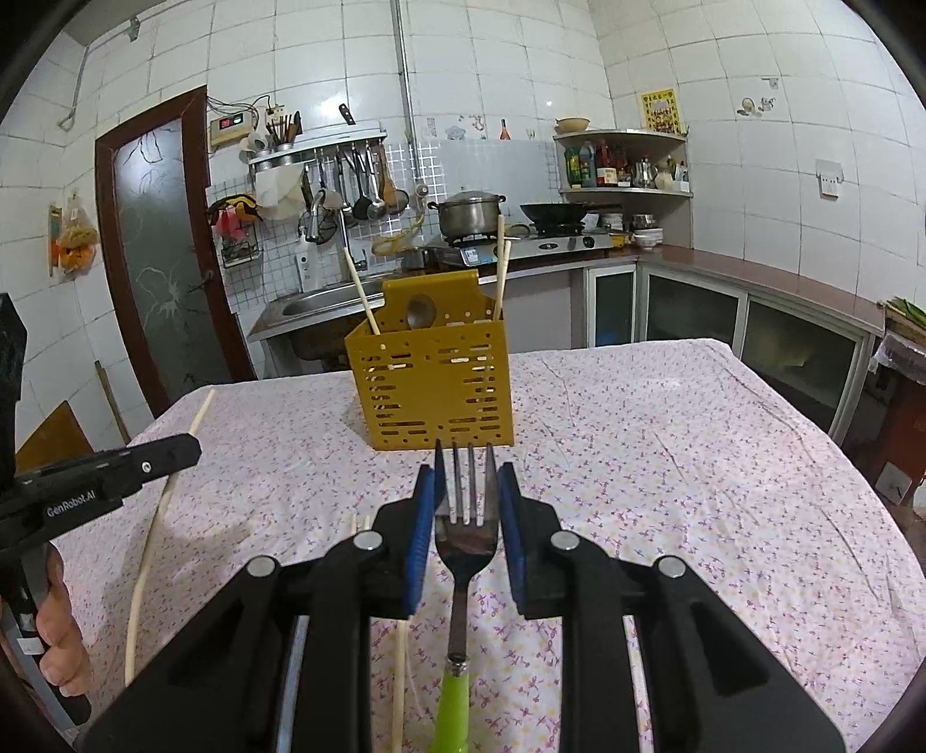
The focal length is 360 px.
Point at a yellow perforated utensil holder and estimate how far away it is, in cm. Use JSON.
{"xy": [435, 383], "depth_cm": 33.5}
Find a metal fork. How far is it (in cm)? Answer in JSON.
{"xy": [464, 545], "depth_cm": 10.4}
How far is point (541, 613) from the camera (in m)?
0.064
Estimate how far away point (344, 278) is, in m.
1.475
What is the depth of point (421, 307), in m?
0.375
